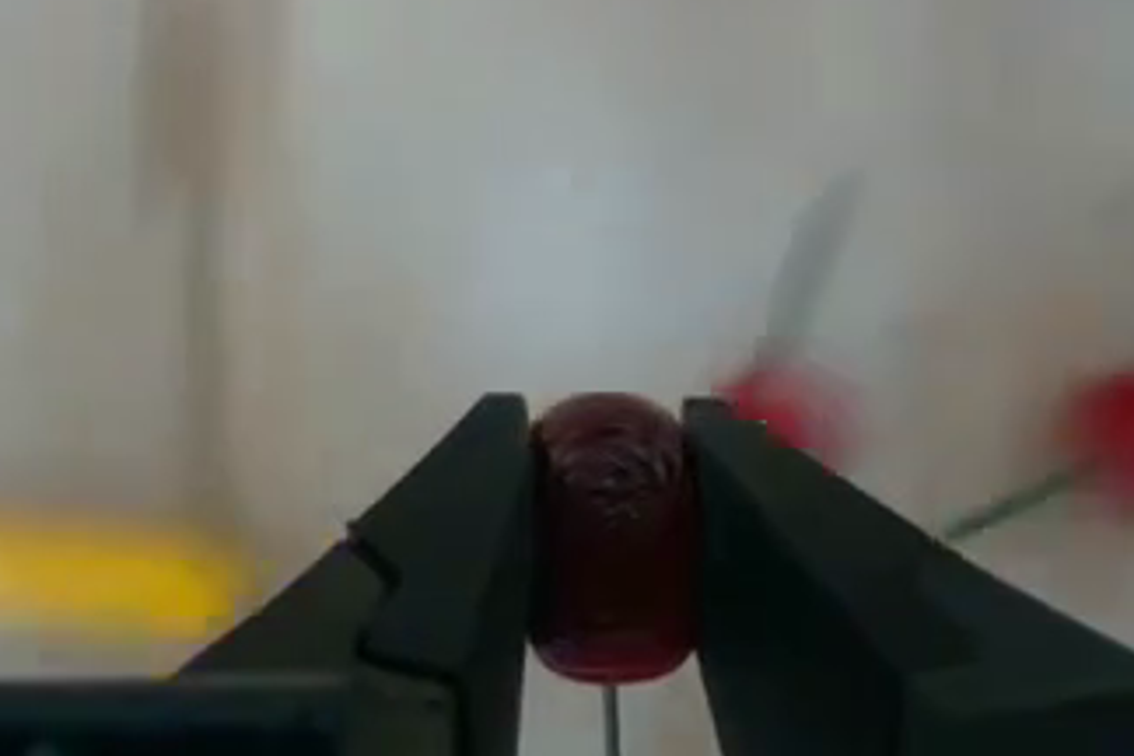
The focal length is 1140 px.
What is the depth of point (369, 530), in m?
0.076
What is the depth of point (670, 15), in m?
0.176
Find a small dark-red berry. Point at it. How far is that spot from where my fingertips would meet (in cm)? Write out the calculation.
Where the fingertips would meet: at (601, 447), depth ≈ 11.0 cm
Small dark-red berry: at (610, 537), depth ≈ 9.5 cm
Ahead = object depth - fingertip depth = 9.5 - 11.0 = -1.5 cm
Right of the fingertips ≈ 0.0 cm
Down from the fingertips ≈ 0.5 cm
Distance = √(ahead² + right² + down²) = √((-1.5)² + 0.0² + 0.5²) = 1.6 cm
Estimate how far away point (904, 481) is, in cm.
17.2
